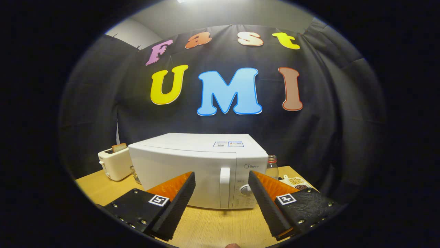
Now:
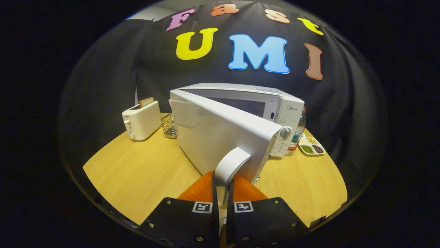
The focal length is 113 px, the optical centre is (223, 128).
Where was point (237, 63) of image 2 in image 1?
[205, 108]
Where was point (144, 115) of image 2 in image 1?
[115, 160]
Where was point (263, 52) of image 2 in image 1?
[232, 91]
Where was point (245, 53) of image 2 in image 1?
[214, 95]
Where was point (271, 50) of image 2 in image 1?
[241, 86]
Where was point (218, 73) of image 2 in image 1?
[189, 120]
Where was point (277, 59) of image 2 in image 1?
[247, 97]
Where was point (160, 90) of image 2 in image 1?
[137, 134]
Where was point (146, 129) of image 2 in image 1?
[119, 172]
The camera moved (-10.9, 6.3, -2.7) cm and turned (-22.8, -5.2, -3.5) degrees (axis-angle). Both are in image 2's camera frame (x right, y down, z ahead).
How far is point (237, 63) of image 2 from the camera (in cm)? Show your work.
Same point in image 1: (205, 108)
Lens distortion: too large to triangulate
Depth by eye ≈ 53.7 cm
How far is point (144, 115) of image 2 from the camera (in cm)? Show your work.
Same point in image 1: (115, 160)
Lens distortion: too large to triangulate
Depth by eye ≈ 42.9 cm
